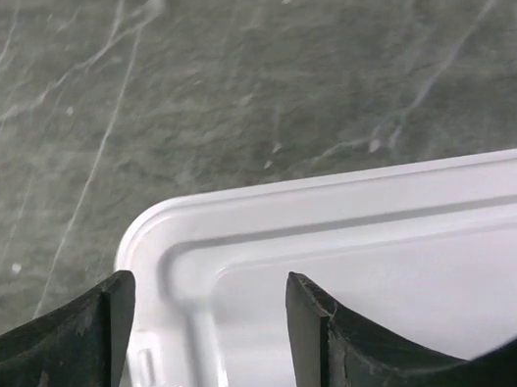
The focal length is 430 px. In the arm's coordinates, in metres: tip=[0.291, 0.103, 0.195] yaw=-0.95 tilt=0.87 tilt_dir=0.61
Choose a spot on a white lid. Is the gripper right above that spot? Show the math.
White lid: pixel (411, 252)
Going straight down, the gripper lands at: (212, 274)
Error right in the picture: about 0.085 m
Error up in the picture: about 0.009 m
Picture right, in the arm's axes = (cos(yaw), sin(yaw)) = (cos(-0.95), sin(-0.95)) = (0.582, -0.813)
Picture up, in the arm's axes = (-sin(yaw), cos(yaw)) = (0.813, 0.582)
Move = error right * picture right + error up * picture up = 0.085 * (0.582, -0.813) + 0.009 * (0.813, 0.582) = (0.057, -0.064) m
Goal = tip + move = (0.291, 0.103) + (0.057, -0.064) = (0.348, 0.039) m
Length of the move = sqrt(0.057^2 + (-0.064)^2) = 0.086 m
Lined up (within 0.02 m)? 0.086 >= 0.02, so no
